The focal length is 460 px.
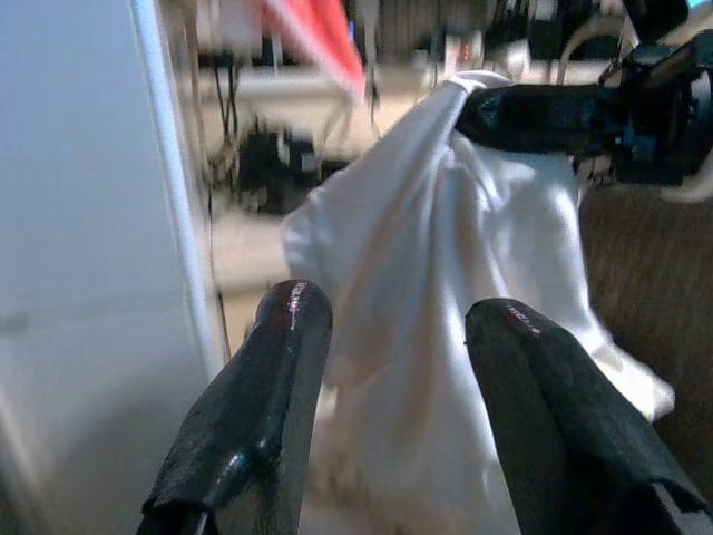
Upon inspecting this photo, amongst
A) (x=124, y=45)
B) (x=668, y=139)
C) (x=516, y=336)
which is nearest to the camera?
(x=516, y=336)

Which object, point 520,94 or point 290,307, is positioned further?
point 520,94

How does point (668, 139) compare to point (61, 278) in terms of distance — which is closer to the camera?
point (668, 139)

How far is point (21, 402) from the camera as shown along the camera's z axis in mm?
324

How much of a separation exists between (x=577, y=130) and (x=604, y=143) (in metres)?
0.01

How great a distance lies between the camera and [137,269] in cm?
31.5

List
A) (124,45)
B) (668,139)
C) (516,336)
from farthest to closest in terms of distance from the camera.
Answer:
(124,45) > (668,139) > (516,336)

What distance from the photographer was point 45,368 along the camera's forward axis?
32.0 centimetres

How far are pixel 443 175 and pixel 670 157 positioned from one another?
9.0 cm

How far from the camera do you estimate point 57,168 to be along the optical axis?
0.27 m

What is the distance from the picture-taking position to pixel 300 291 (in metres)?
0.09

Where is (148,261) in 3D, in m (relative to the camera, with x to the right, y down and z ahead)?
(-0.147, -0.004, 0.315)

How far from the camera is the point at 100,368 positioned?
13.14 inches

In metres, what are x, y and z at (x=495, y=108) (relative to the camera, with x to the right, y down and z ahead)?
(0.061, -0.071, 0.204)

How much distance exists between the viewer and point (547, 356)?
0.07 m

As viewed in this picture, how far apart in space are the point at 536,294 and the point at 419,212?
0.07 metres

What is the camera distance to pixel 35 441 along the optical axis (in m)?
0.34

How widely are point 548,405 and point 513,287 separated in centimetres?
15.1

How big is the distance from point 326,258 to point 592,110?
138 millimetres

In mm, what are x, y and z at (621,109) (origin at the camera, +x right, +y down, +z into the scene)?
(109, -66, 189)

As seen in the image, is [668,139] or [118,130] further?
[118,130]

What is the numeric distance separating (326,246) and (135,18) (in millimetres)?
179

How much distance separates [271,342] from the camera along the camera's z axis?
7.2 centimetres
